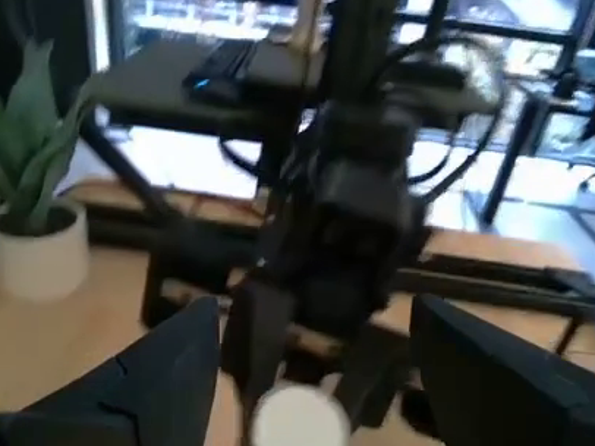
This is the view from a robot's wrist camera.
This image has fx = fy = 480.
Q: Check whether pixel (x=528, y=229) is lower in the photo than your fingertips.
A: No.
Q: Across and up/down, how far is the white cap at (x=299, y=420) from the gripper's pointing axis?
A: Left: 4 mm / down: 43 mm.
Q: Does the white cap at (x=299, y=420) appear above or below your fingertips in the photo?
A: Below.
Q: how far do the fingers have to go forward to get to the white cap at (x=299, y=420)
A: 14 mm.
